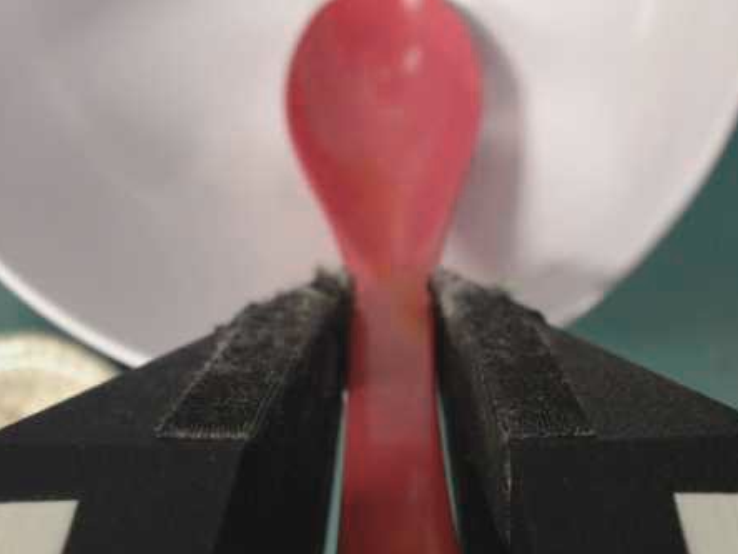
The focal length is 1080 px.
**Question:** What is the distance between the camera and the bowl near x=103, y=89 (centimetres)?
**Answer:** around 21.6 centimetres

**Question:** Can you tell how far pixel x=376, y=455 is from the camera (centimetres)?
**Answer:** around 12.6 centimetres

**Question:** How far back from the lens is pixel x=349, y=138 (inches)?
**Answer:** around 7.8 inches

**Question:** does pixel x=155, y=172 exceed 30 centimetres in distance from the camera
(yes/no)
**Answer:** no

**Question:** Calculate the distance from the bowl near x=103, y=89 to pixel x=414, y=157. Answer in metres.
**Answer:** around 0.067 metres

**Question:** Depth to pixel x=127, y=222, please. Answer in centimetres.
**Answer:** around 20.9 centimetres

